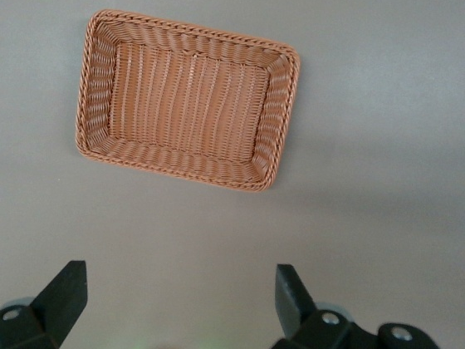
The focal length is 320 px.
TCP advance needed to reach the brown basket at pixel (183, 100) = 43 cm
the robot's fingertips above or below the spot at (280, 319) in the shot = above
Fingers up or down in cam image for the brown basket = up
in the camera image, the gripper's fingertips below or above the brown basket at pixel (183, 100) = below
